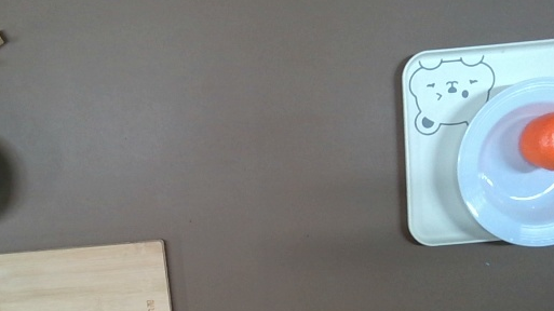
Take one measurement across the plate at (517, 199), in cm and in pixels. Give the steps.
Real span ≈ 21.5 cm
Opposite edges: (512, 85), (512, 243)
Apparent span = 243 − 85 = 158 px
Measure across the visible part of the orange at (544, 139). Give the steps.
Real span ≈ 6.6 cm
Opposite edges: (544, 116), (544, 167)
Apparent span = 167 − 116 = 51 px
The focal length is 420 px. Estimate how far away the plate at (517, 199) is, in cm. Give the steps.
Depth = focal length × real span / apparent span = 420 × 21.5 / 158 = 57.2 cm
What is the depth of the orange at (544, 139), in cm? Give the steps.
Depth = focal length × real span / apparent span = 420 × 6.6 / 51 = 54.4 cm
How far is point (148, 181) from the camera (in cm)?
59.4
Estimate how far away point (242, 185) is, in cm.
59.2
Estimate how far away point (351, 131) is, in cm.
57.9
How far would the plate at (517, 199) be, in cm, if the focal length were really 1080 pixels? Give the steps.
Depth = focal length × real span / apparent span = 1080 × 21.5 / 158 = 147.0 cm
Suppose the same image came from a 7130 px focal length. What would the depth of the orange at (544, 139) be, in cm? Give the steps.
Depth = focal length × real span / apparent span = 7130 × 6.6 / 51 = 922.7 cm
